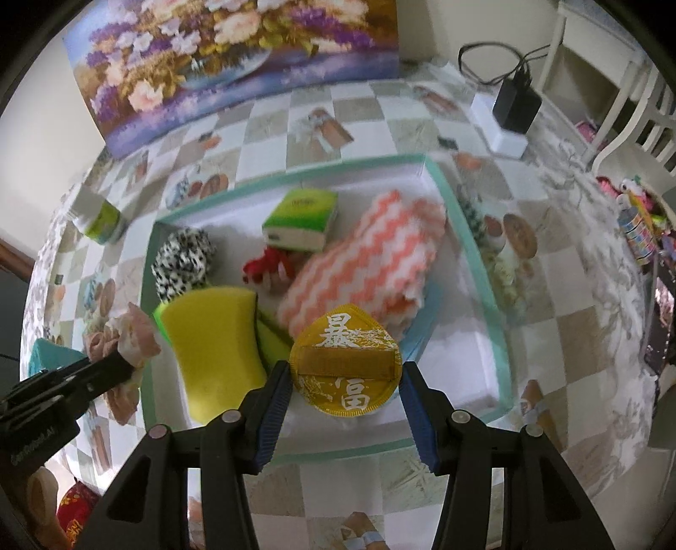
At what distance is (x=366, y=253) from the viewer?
0.16 meters

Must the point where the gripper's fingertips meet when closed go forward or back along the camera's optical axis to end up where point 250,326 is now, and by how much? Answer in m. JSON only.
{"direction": "forward", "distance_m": 0.022}

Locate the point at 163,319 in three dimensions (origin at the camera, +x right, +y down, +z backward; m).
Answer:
(-0.127, 0.015, -0.153)

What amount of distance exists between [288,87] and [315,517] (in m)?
0.54

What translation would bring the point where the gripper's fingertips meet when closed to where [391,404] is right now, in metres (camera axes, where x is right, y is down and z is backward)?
(0.035, 0.041, -0.047)

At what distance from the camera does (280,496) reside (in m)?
0.16

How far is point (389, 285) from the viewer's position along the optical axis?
15.3 cm

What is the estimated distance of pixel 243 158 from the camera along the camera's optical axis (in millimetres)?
267

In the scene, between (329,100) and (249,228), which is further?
(329,100)

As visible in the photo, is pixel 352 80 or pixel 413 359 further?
pixel 352 80

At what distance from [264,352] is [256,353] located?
0.02 metres

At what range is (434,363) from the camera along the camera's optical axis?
18.2 centimetres

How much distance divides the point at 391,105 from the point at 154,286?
361mm

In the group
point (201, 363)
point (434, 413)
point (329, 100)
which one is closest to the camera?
point (434, 413)

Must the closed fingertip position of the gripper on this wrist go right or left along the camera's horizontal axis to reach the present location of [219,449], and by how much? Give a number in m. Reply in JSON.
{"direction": "left", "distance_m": 0.035}

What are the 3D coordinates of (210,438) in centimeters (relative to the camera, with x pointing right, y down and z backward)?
(-3.9, 4.2, -6.2)

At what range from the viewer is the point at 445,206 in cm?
20.4

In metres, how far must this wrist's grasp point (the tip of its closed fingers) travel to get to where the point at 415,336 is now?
0.07

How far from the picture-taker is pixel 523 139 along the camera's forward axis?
21.9 cm

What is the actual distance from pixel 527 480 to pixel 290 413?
168 millimetres

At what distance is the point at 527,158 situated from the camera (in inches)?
9.55

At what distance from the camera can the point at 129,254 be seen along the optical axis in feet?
0.82

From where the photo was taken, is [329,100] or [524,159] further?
[329,100]

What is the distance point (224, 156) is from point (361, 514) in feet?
1.33

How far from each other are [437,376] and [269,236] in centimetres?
16.2

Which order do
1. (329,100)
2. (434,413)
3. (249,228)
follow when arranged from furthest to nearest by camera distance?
(329,100) > (249,228) > (434,413)

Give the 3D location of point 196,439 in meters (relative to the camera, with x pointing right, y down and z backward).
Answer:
(-0.048, 0.046, -0.066)
